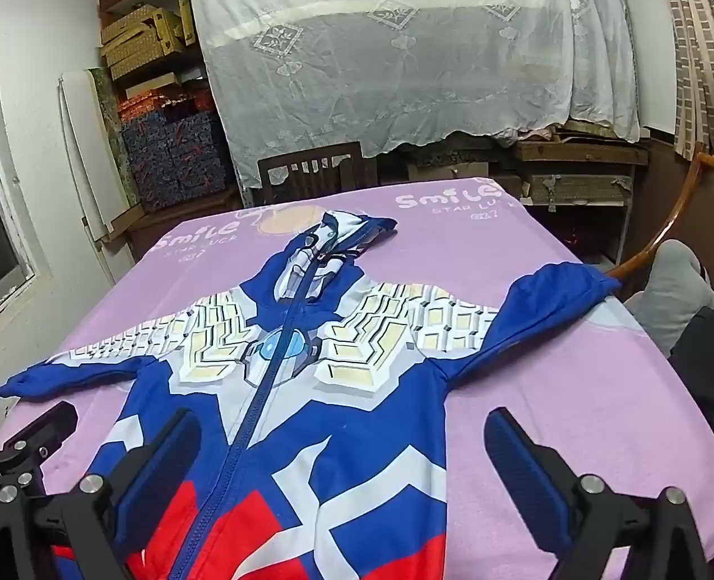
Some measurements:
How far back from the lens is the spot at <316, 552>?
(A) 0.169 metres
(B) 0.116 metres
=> (A)
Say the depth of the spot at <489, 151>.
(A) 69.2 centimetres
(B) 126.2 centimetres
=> (B)
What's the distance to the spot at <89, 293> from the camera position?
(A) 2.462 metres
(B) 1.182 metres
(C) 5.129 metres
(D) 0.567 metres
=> (B)
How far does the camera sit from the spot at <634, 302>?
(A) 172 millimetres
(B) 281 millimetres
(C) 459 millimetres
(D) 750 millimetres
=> (C)
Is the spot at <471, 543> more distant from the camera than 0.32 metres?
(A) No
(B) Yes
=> (A)
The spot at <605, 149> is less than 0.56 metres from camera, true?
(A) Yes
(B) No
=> (B)
